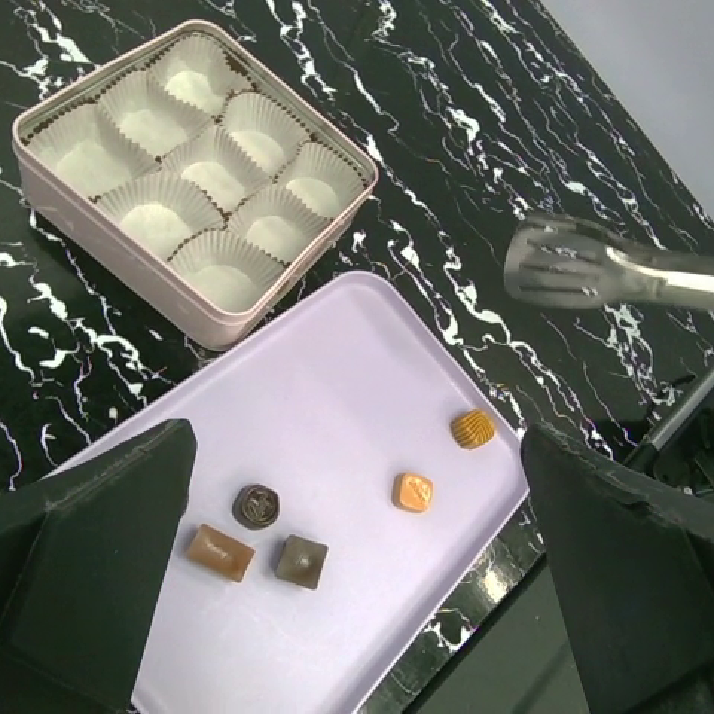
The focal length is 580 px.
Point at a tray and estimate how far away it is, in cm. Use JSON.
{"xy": [338, 400], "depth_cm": 41.8}
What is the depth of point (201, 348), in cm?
39.5
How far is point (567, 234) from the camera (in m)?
0.32
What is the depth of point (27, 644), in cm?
7.7
